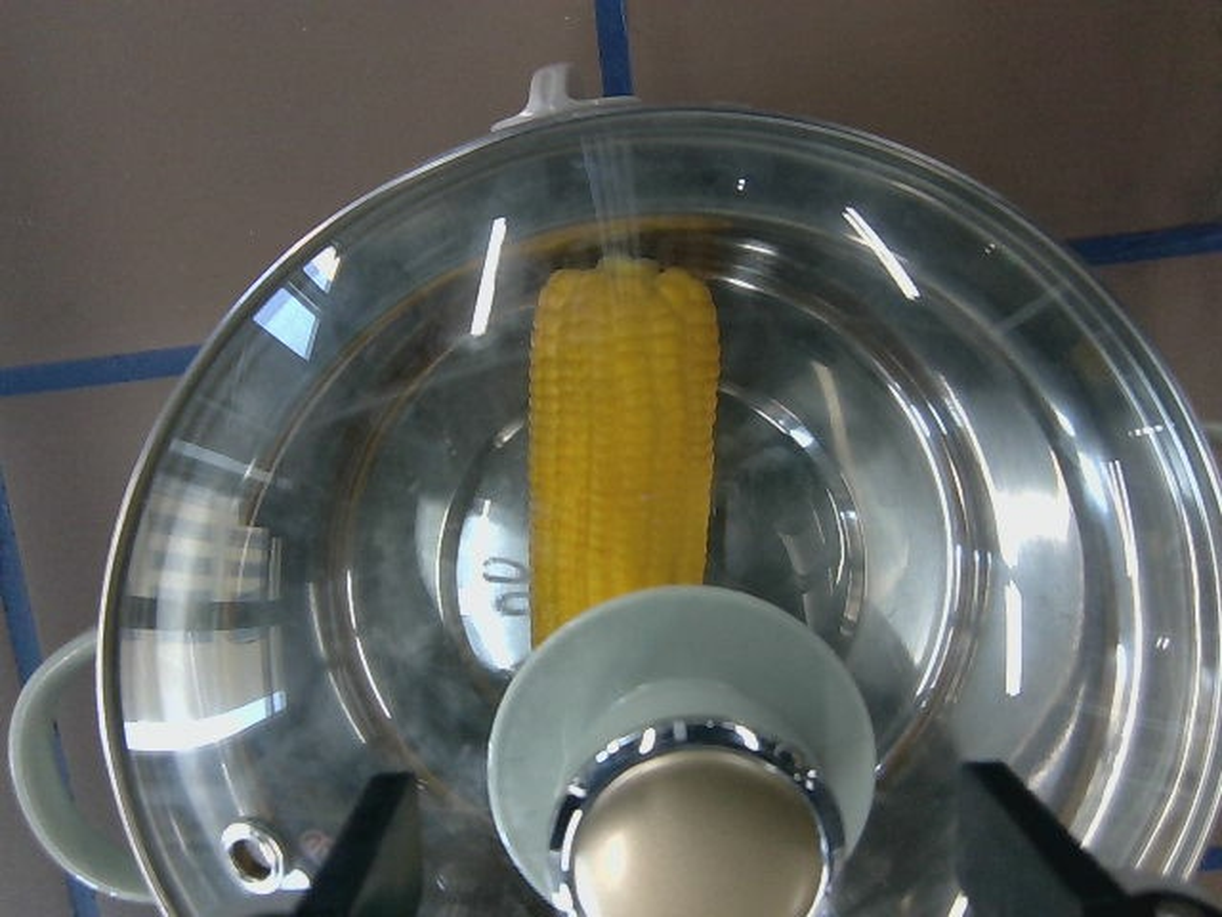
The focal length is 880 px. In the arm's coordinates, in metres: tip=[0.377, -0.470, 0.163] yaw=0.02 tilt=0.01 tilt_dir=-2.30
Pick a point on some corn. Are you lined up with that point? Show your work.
Corn: at (625, 358)
Where the gripper would land: (682, 784)
Offset right in the image ≈ -0.009 m
Offset up in the image ≈ 0.077 m
Image right, in the arm's axes = (cos(yaw), sin(yaw)) = (cos(0.02), sin(0.02)) = (1.000, 0.020)
Image up, in the arm's axes = (-sin(yaw), cos(yaw)) = (-0.020, 1.000)
Move = offset right · image right + offset up · image up = -0.009 · (1.000, 0.020) + 0.077 · (-0.020, 1.000) = (-0.011, 0.077) m
Target = tip + move = (0.377, -0.470) + (-0.011, 0.077) = (0.366, -0.393) m
Length of the move = √((-0.011)² + 0.077²) = 0.078 m
Lined up (within 0.02 m)? 0.078 ≥ 0.02, so no
